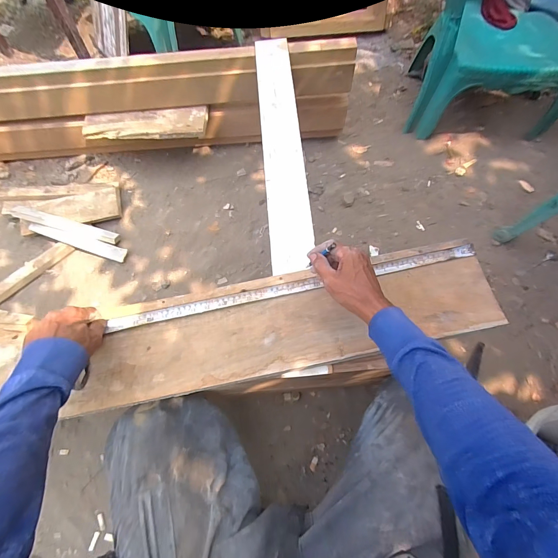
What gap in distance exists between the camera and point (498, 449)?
11.90 inches

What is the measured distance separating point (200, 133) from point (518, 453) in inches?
37.81

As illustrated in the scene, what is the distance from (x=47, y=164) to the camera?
1.040 m

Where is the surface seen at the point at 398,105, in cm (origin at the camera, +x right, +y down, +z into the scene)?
(42.9, -62.6, 114.8)

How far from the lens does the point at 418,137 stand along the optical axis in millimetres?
1082

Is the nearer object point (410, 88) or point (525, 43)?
point (525, 43)

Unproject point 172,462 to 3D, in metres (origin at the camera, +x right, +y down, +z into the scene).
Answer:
(-0.165, 0.283, 0.492)

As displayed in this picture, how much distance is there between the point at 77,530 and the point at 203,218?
815mm

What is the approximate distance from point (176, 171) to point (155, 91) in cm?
23.2

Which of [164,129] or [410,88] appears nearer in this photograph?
[164,129]

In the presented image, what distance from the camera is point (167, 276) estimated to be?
0.922 metres

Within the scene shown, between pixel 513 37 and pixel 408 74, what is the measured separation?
326 millimetres

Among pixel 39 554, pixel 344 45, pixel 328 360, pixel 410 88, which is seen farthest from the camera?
pixel 410 88

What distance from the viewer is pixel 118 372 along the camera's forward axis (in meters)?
0.533

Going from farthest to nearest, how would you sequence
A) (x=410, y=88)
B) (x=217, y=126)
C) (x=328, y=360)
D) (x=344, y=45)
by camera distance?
(x=410, y=88) > (x=217, y=126) > (x=344, y=45) > (x=328, y=360)

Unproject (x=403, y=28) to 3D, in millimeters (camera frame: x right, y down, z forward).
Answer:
(497, -998, 1268)

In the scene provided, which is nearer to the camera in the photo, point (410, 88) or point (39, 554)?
point (39, 554)

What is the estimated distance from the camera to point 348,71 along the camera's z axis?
0.881 meters

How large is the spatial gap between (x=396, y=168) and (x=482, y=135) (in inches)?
12.65

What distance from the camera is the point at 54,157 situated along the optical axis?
3.387 feet

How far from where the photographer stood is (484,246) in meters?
0.944

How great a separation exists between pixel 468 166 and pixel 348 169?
392 millimetres

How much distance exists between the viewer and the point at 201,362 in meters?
0.532
